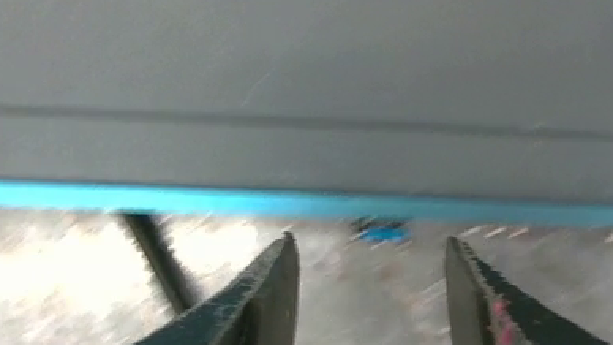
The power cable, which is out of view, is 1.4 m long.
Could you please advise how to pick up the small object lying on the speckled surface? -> Gently, with the fingertips
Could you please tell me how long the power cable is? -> 1.4 m
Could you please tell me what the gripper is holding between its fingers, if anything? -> Nothing that can be seen
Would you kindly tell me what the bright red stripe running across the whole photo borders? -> The stripe running across the photo is actually blue, and it borders a grey area.
